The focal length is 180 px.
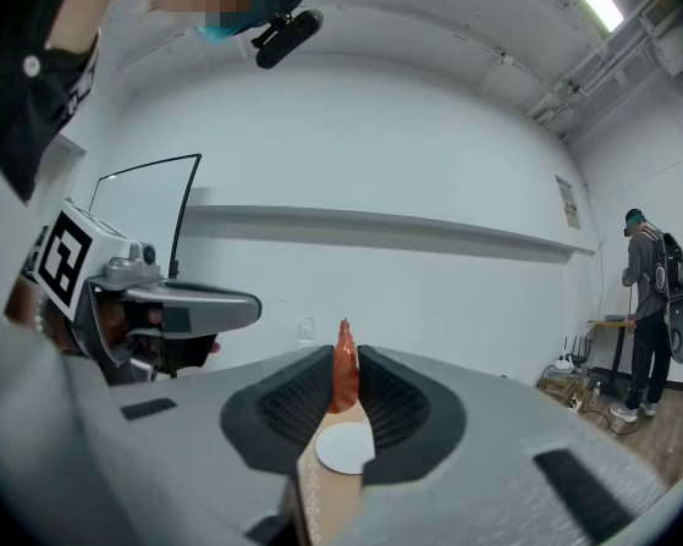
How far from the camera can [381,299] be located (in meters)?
1.005

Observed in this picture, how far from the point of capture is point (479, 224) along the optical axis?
35.57 inches

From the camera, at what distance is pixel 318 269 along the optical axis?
1.020 m

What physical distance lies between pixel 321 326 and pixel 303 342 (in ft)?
0.994

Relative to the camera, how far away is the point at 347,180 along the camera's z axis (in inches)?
35.54

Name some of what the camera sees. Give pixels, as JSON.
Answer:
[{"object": "white plate", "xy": [347, 448]}, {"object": "shrimp", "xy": [345, 367]}]

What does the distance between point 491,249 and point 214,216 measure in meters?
1.845

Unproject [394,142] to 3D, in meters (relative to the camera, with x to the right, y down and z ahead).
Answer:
(0.318, -0.785, 0.931)

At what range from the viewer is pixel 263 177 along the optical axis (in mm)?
890

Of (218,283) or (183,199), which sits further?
(218,283)

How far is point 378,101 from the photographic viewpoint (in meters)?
0.957

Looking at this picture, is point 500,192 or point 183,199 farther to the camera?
point 500,192

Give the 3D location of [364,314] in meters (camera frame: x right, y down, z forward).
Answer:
(0.126, 0.229, 0.999)

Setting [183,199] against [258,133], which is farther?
[258,133]

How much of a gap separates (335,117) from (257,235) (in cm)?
88.8

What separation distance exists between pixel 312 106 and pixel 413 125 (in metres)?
0.687

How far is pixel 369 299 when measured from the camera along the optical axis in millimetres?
1006

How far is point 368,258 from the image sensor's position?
1.024 m
